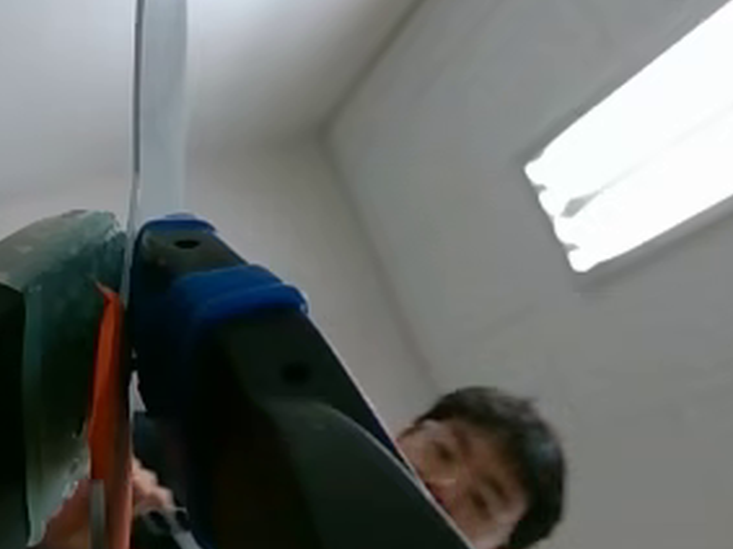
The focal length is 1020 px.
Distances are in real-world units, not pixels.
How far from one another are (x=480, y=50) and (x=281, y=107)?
1.854 ft

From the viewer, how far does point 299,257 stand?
2.622 m

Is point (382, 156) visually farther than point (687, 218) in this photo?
Yes

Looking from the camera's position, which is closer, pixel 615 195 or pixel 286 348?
pixel 286 348

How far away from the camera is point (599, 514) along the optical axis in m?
2.212

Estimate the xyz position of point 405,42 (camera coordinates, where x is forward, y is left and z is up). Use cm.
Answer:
(235.9, -8.4, 53.8)

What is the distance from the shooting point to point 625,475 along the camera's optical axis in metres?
2.113

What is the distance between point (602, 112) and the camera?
1914 mm

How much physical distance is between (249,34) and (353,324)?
851mm

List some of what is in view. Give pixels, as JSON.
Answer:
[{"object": "thin white disc", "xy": [159, 50]}, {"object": "person", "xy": [480, 467]}]

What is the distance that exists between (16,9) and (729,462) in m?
1.474

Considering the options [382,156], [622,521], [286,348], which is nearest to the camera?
[286,348]

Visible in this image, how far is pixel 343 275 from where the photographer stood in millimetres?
2650

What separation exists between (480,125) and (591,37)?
38.2 centimetres

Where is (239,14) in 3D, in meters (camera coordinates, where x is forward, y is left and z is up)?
(2.004, 0.257, 0.524)

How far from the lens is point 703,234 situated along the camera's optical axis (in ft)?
5.902

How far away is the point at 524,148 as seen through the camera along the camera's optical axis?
2117 millimetres

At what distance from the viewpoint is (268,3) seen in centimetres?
200.5
